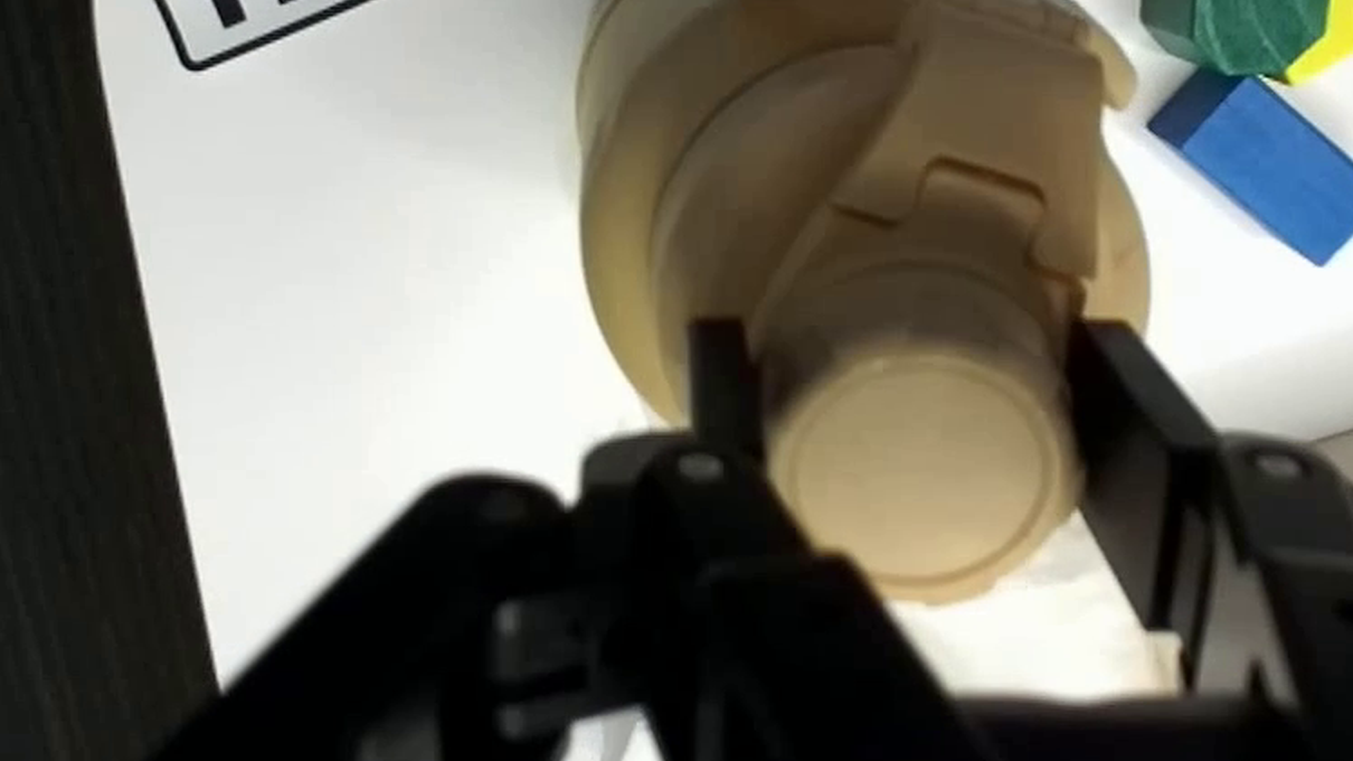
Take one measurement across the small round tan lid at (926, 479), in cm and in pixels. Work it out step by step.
Real size ≈ 4.1 cm
Edge pixels: (882, 274), (953, 599)
Size in pixels = √((953 - 882)² + (599 - 274)²) = 333 px
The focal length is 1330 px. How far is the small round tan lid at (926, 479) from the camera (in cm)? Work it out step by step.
Distance = focal length × real size / size in pixels = 1330 × 4.1 / 333 = 16.4 cm
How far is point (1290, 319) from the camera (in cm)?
43.6
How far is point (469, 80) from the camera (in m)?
0.408
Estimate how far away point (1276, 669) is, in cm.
9.3
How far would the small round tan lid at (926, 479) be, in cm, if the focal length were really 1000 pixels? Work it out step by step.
Distance = focal length × real size / size in pixels = 1000 × 4.1 / 333 = 12.3 cm
